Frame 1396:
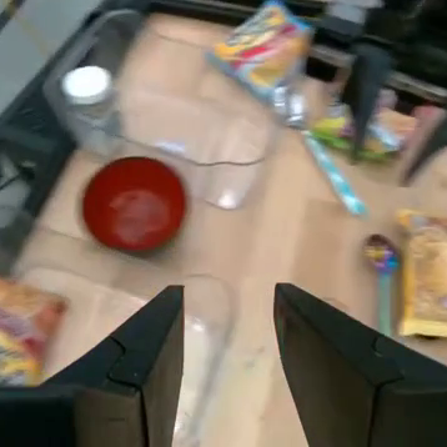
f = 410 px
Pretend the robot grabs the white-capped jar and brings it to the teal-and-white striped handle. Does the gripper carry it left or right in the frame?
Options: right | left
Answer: right
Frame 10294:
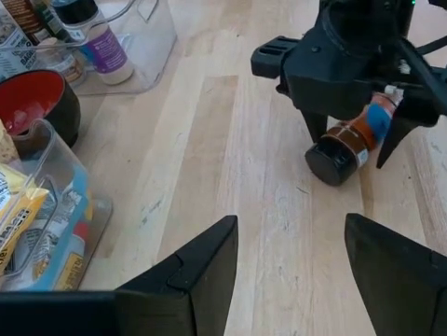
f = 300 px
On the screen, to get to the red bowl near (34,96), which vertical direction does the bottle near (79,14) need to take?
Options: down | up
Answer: down
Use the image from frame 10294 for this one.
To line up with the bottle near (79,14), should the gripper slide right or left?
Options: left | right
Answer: left
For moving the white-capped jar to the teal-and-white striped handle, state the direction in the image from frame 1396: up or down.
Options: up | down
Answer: down
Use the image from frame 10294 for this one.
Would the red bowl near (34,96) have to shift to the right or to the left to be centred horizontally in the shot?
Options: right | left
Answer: right
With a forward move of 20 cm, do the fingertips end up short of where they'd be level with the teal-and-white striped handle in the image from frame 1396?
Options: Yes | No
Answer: Yes
